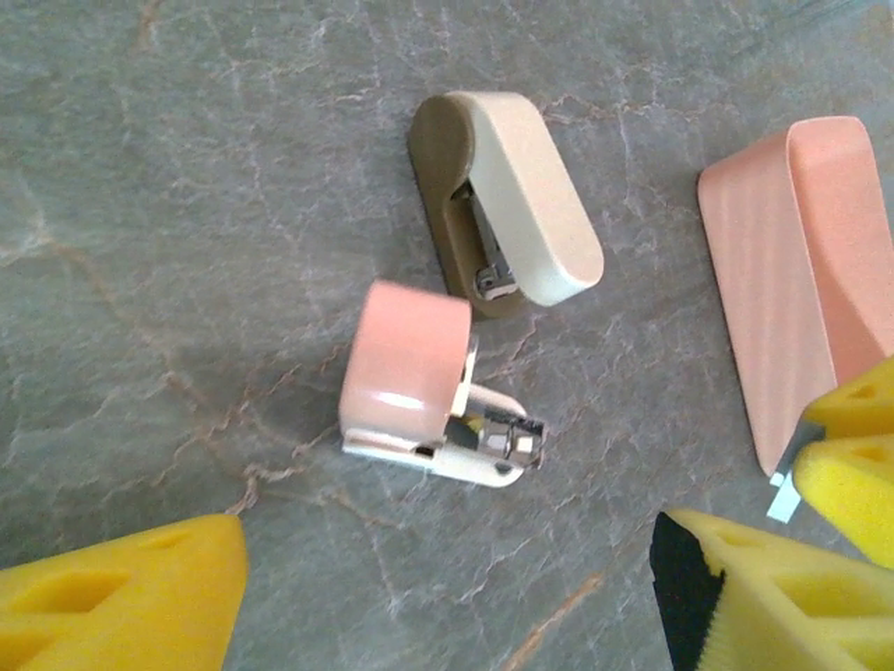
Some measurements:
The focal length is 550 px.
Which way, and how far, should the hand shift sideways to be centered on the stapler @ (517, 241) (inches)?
right 0.7 in
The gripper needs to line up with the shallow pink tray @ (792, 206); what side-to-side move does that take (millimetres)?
right 148 mm
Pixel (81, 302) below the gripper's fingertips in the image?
no
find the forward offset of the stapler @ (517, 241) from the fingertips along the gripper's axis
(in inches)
2.9 in
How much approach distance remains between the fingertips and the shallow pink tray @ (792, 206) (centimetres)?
16.8 cm
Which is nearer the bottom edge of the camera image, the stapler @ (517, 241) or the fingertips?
the fingertips
